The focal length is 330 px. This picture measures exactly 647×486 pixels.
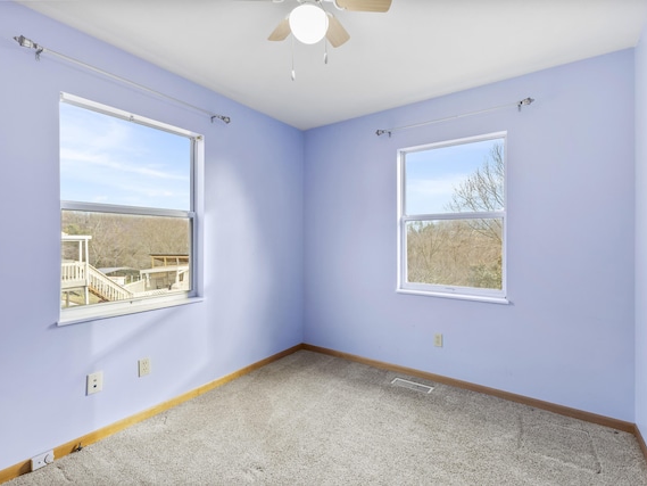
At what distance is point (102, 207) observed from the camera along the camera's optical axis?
2223 millimetres

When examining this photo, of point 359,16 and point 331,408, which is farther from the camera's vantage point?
point 331,408

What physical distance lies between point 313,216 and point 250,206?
2.61 feet

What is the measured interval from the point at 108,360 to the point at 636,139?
364 centimetres

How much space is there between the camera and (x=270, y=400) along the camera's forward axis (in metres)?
2.59

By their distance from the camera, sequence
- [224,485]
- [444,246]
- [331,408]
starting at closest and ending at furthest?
1. [224,485]
2. [331,408]
3. [444,246]

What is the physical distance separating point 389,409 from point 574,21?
273cm

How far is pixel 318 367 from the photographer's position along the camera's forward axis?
3250 millimetres

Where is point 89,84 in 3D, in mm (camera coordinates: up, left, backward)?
(971, 1437, -2074)

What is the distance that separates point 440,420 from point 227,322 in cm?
188

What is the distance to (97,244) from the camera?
7.30 ft

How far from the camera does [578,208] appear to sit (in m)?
2.23

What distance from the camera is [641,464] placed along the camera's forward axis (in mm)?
1770

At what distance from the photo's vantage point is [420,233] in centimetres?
308

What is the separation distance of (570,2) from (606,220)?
4.36 feet

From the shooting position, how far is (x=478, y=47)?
6.93 ft

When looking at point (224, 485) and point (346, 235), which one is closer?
point (224, 485)

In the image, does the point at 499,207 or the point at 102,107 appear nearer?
the point at 102,107

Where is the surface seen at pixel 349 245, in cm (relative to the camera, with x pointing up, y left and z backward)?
(-2, -28, -344)

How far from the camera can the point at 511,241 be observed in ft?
8.25

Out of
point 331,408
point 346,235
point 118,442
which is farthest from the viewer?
point 346,235

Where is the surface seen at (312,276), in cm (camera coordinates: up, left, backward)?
(-38, 12, -376)

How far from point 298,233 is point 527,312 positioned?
234cm
